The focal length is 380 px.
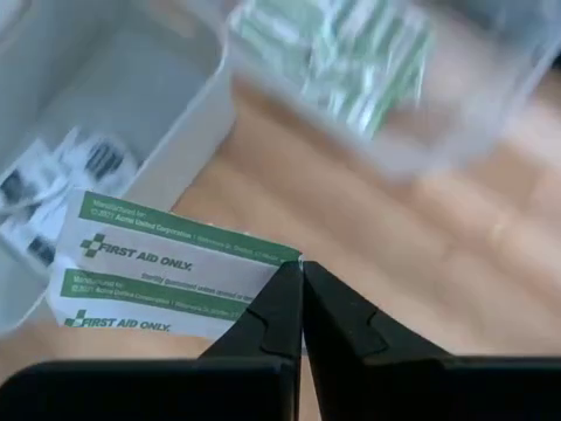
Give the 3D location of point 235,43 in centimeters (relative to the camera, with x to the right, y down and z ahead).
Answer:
(-3.2, -11.9, 26.8)

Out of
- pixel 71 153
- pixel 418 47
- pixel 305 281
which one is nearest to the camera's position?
pixel 305 281

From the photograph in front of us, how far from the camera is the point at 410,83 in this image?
24.6cm

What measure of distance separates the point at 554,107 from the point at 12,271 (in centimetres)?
37.4

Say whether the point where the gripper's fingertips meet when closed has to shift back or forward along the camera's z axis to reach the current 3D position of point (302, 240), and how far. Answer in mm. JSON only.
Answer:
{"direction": "forward", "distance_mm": 143}

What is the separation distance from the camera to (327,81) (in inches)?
9.71

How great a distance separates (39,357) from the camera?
24.8cm

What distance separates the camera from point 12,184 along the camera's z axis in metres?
0.261

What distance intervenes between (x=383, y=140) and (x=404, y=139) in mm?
14

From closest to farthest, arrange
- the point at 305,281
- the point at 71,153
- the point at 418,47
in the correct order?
the point at 305,281 → the point at 418,47 → the point at 71,153

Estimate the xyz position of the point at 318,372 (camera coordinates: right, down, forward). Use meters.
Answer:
(0.008, 0.036, 0.084)

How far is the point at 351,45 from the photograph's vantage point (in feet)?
0.803

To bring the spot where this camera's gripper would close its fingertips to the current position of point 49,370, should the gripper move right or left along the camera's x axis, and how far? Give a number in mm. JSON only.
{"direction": "left", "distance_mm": 28}

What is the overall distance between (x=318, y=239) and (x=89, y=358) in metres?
0.172

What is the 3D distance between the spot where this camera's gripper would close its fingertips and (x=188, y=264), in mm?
33

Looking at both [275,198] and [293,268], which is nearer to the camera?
[293,268]

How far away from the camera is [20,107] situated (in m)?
0.260

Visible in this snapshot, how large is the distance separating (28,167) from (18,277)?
0.080m

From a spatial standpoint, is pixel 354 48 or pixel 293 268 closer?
pixel 293 268

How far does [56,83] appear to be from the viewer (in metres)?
0.270

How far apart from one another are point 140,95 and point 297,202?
0.136 meters

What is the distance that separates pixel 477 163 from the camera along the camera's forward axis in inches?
10.01

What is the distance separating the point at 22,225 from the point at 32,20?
13.4cm

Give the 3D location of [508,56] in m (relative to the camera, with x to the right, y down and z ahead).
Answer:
(0.149, -0.101, 0.250)

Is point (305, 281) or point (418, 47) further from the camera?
point (418, 47)

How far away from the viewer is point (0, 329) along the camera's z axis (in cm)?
17.4

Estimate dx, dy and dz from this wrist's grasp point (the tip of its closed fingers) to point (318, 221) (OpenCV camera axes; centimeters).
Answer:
(1.8, -1.1, 14.4)
